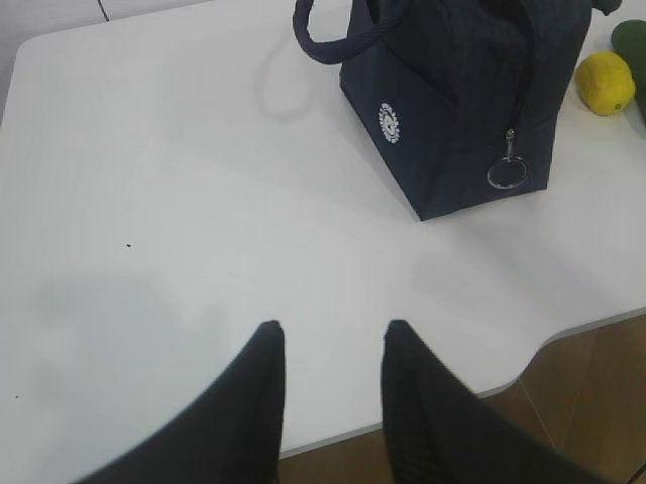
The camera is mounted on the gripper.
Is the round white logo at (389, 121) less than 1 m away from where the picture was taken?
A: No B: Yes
B
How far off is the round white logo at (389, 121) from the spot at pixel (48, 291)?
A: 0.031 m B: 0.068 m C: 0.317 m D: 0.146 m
C
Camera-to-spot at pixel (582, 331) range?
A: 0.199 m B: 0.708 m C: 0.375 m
C
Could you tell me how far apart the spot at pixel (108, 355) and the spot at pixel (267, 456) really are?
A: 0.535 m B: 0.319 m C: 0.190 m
B
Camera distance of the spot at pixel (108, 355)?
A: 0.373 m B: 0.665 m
A
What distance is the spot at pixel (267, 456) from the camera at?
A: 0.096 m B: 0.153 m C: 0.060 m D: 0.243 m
A
